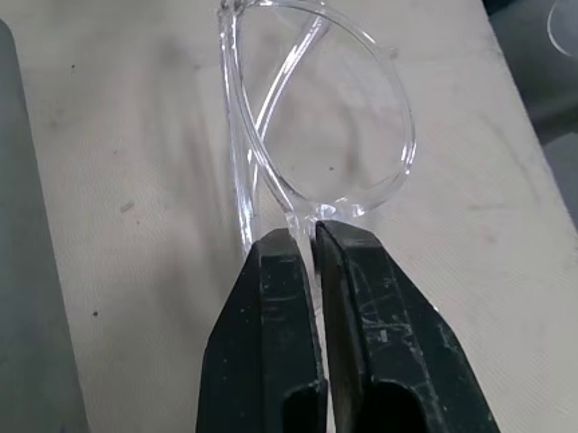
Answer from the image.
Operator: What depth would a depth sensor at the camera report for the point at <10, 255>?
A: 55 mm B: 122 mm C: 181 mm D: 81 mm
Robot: B
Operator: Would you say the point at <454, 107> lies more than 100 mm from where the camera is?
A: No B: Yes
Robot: B
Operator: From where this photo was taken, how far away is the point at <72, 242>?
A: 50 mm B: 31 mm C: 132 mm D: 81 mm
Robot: C
